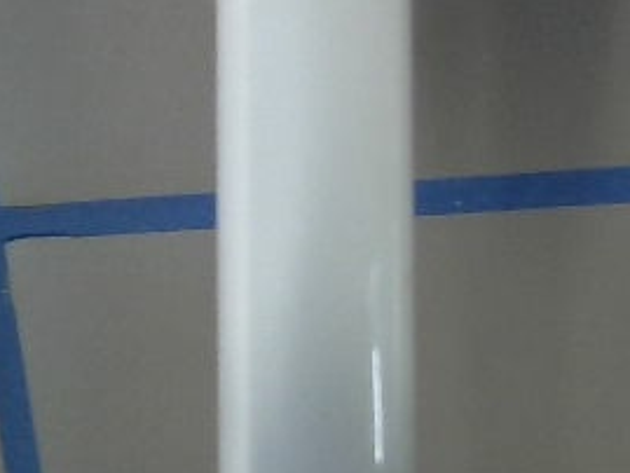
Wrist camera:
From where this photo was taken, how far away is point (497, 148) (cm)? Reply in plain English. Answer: That's 26.9 cm.
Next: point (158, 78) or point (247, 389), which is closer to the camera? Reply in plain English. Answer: Point (247, 389), it seems.
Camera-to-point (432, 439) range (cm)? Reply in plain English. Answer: Roughly 30.5 cm.
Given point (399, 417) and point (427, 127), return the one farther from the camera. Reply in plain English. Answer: Farther: point (427, 127)
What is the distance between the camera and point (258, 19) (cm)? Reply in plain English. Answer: Maybe 12.6 cm.
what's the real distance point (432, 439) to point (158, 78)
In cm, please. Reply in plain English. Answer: They're about 12.7 cm apart.
